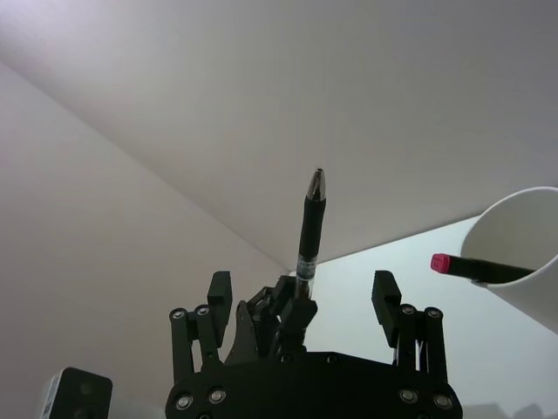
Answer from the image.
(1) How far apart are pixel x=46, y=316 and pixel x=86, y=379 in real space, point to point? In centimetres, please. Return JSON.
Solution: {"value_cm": 64.6}
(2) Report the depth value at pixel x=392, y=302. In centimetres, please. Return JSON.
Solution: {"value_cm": 16.1}
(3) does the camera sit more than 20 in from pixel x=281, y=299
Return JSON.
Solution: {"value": false}
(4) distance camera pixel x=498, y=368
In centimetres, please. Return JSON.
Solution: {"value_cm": 31.5}
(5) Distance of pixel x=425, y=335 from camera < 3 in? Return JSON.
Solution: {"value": false}
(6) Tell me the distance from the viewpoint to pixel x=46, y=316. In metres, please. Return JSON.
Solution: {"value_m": 0.750}
